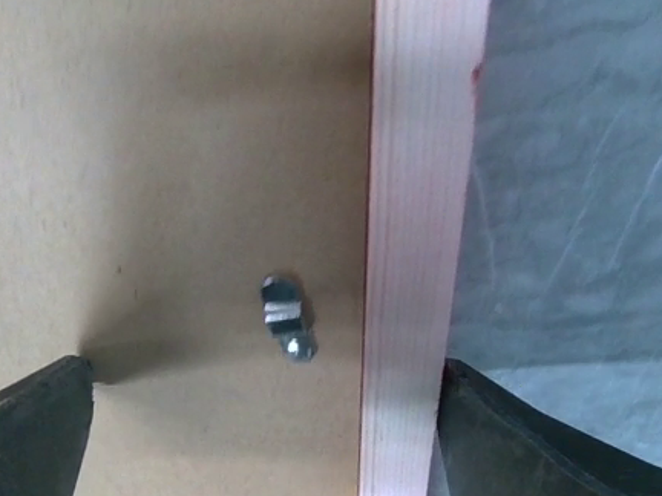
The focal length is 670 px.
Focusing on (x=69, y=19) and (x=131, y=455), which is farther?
(x=131, y=455)

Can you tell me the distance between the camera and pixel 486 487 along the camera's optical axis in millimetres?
111

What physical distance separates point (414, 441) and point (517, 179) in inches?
2.42

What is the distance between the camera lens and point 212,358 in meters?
0.149

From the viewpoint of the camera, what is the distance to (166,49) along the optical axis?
11.4 cm

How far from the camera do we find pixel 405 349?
0.134m

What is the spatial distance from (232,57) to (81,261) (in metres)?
0.054

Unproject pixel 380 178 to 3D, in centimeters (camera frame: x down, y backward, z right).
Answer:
(-1.2, -11.5, 0.8)

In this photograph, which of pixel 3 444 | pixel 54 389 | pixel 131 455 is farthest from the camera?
pixel 131 455

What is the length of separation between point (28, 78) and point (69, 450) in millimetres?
73

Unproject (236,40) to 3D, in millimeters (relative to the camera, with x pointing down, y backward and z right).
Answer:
(-35, -114, -16)

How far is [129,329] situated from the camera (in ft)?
0.475

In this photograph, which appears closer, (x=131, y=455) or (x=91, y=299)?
(x=91, y=299)

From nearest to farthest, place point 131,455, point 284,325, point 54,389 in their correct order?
point 54,389 < point 284,325 < point 131,455

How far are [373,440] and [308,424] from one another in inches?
0.77

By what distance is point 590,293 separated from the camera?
0.143m

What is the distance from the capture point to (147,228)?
5.17 inches

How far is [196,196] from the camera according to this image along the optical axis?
128 millimetres

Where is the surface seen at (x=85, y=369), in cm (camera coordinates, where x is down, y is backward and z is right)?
(2.7, -14.2, -5.4)

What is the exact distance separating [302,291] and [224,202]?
2.6cm

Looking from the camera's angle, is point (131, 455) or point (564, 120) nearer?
point (564, 120)

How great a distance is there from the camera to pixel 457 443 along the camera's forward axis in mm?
131

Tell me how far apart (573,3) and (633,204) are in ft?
0.134
